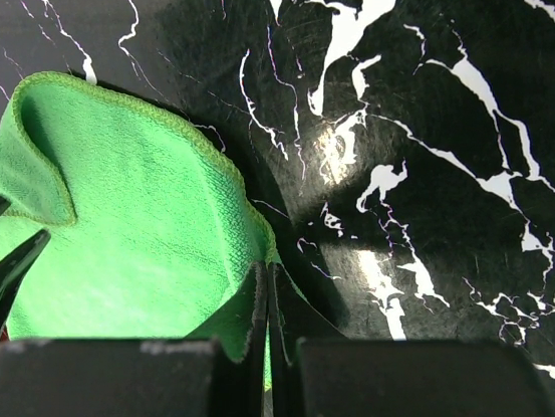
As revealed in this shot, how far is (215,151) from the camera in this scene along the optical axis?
0.507 feet

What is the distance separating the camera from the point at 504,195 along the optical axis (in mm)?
117

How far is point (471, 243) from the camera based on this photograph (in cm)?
12.8

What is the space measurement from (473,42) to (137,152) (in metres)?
0.14

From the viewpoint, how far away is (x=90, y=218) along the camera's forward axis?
21.7 cm

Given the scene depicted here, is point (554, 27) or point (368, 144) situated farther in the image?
point (368, 144)

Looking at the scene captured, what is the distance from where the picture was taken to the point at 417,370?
0.03 metres

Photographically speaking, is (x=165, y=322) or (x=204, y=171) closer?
(x=204, y=171)

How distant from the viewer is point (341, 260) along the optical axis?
0.505 feet

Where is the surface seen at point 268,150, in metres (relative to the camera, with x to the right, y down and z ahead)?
(-0.003, -0.022, 0.149)

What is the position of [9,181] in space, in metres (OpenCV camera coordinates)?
(-0.159, -0.016, 0.229)

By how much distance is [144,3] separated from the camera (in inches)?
5.86

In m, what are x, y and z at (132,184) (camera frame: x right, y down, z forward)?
(-0.069, -0.011, 0.188)

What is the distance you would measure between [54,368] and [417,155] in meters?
0.12

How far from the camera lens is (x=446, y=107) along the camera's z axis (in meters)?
0.12

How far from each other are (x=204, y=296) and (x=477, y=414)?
17.8 centimetres

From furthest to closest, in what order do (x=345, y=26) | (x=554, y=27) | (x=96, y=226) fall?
1. (x=96, y=226)
2. (x=345, y=26)
3. (x=554, y=27)

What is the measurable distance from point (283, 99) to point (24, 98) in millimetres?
135

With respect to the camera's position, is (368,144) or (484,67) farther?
(368,144)

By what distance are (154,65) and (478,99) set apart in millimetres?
119

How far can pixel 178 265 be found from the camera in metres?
0.20

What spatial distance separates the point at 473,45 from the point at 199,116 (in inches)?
3.89

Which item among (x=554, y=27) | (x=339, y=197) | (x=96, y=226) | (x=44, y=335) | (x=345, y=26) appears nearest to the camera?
(x=554, y=27)
